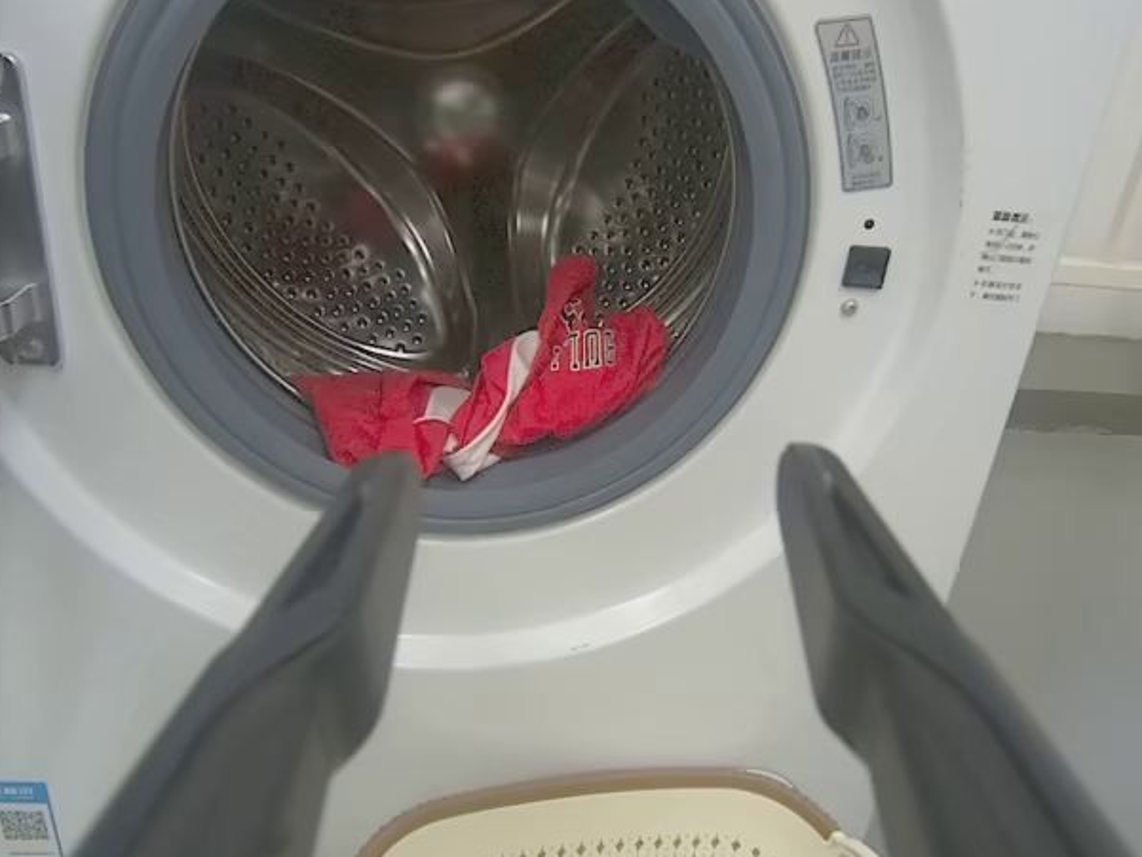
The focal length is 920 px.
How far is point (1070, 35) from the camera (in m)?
0.41
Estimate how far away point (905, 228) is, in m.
0.47
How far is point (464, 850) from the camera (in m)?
0.55
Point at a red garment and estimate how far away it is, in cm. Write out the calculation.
Position in the image: (572, 369)
Opposite edges: (329, 453), (651, 311)
Size in the image = sqrt((651 - 329)^2 + (453 - 311)^2) = 352 px
True size ≈ 20.6 cm
Depth = focal length * true size / size in the image = 920 * 20.6 / 352 = 53.8 cm
